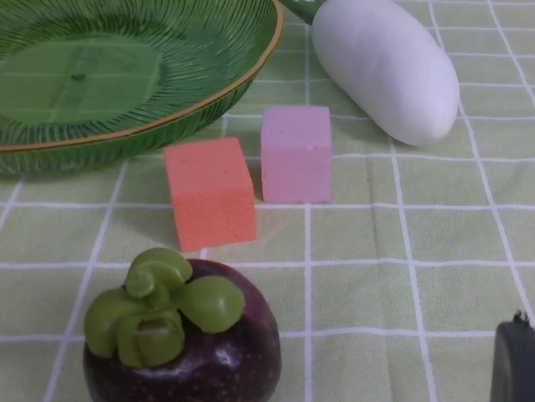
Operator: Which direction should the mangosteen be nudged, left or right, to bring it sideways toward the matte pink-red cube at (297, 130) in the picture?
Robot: right
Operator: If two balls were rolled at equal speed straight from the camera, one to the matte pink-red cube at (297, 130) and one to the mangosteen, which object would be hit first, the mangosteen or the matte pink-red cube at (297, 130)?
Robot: the mangosteen
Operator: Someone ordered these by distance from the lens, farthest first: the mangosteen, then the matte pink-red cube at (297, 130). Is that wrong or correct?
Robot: wrong
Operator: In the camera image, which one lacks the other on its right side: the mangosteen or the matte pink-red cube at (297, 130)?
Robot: the matte pink-red cube
